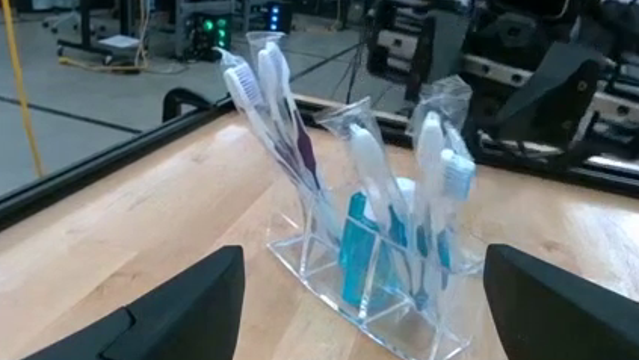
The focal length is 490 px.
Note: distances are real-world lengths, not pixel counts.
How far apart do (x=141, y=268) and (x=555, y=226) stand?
426 mm

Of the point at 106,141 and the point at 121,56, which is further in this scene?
the point at 121,56

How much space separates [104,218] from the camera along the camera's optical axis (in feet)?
1.437

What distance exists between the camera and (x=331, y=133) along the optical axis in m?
0.700

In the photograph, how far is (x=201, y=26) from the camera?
3710 millimetres

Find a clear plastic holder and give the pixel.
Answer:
(373,295)

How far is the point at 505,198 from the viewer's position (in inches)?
22.83

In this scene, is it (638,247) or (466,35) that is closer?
(466,35)

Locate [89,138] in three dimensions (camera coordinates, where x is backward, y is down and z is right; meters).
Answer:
(-2.372, -0.203, -1.122)

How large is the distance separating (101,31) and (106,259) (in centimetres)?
391.0

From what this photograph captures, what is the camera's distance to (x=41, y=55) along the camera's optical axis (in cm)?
357.7

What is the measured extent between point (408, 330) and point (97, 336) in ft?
1.048

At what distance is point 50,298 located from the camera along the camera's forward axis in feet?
1.114

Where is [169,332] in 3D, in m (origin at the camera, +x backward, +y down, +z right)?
(-0.068, 0.021, -0.021)

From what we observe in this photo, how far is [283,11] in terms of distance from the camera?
408.9 cm

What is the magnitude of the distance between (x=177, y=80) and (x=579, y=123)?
3370 millimetres

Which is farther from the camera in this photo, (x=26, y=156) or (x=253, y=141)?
(x=26, y=156)

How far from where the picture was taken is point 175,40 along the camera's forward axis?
3.639 meters
